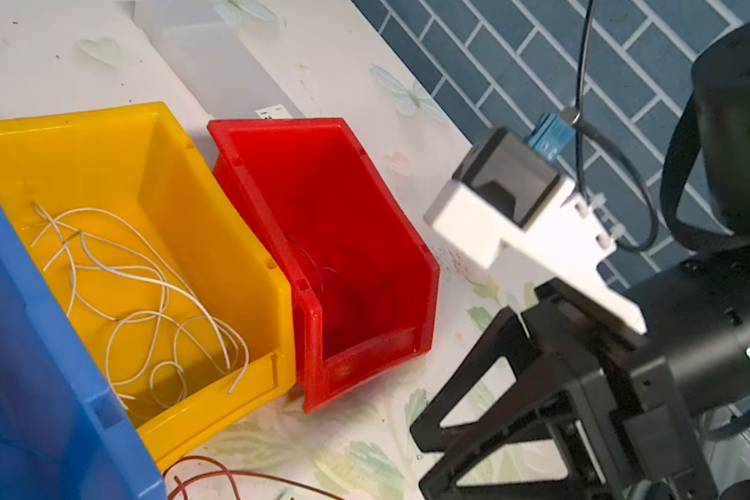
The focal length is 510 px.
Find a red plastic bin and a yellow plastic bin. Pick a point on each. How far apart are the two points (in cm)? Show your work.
Red plastic bin: pixel (299, 178), depth ≈ 40.9 cm
Yellow plastic bin: pixel (117, 159), depth ≈ 31.2 cm
Offset across the image ≈ 10.1 cm
Depth offset = 40.9 - 31.2 = 9.7 cm
Total distance = √(offset across the image² + depth offset²) = √(10.1² + 9.7²) = 14.0 cm
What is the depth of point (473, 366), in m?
0.24
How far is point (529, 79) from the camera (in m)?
0.62
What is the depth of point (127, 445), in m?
0.17
